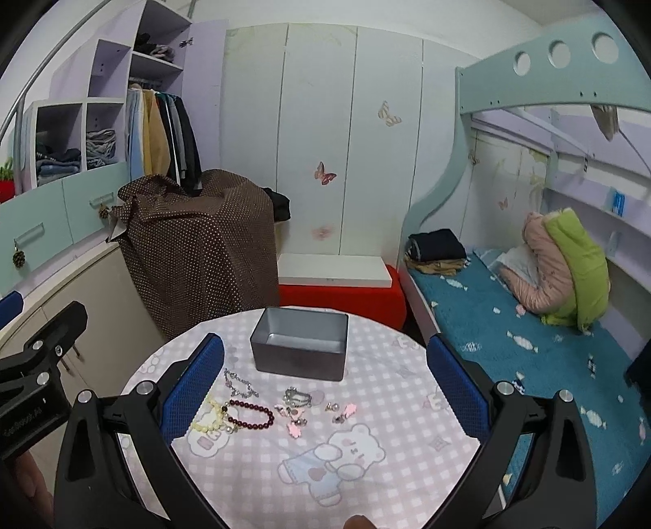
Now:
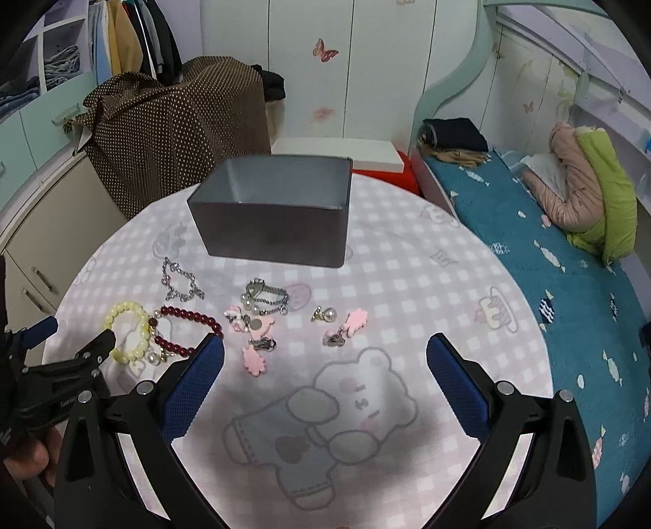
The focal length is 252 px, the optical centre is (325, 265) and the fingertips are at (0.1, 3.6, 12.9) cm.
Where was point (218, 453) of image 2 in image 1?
[274, 478]
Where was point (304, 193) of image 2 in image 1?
[317, 333]
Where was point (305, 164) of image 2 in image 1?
[319, 317]
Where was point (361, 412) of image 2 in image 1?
[354, 454]
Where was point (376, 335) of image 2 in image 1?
[362, 417]
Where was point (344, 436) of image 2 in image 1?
[345, 467]
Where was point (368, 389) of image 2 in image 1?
[357, 444]
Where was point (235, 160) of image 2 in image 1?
[272, 309]
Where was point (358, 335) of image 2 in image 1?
[351, 417]
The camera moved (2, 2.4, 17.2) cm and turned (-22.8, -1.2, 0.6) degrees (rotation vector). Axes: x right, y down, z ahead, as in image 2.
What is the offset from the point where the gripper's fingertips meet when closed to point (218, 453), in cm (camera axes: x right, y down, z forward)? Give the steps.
Same point in image 1: (274, 478)
Lens distortion: too large to triangulate
Depth ≈ 12.4 cm
Right of the camera ≈ -7.3 cm
Down from the camera ≈ 12.8 cm
From the fingertips = (right, down, depth) - fingertips = (-7.3, 12.8, 12.4) - (0.1, 3.6, 12.9) = (-7.4, 9.2, -0.5) cm
Between the fingers? no
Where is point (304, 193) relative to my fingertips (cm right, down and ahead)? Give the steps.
Same point in image 1: (317, 333)
Lens distortion: too large to triangulate
Depth ≈ 27.9 cm
Right of the camera ≈ -2.3 cm
Down from the camera ≈ -8.2 cm
From the fingertips = (right, down, depth) - fingertips = (-2.3, -8.2, 27.9) - (0.1, 3.6, 12.9) = (-2.4, -11.8, 15.0) cm
Between the fingers? no
